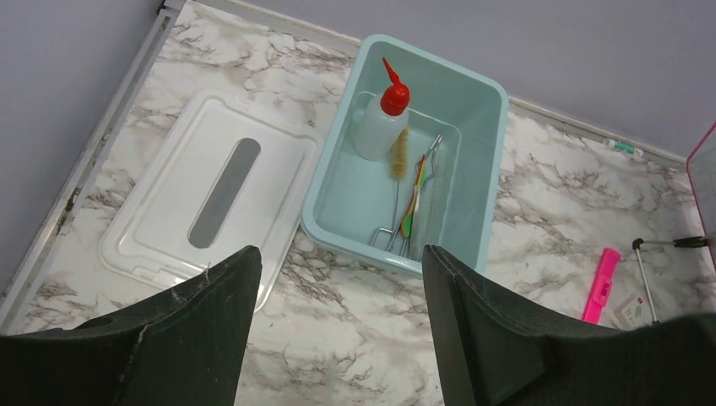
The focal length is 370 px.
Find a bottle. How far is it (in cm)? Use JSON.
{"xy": [383, 123], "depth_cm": 49.0}
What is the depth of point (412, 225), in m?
0.549
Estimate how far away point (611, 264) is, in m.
0.621
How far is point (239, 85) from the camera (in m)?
0.566
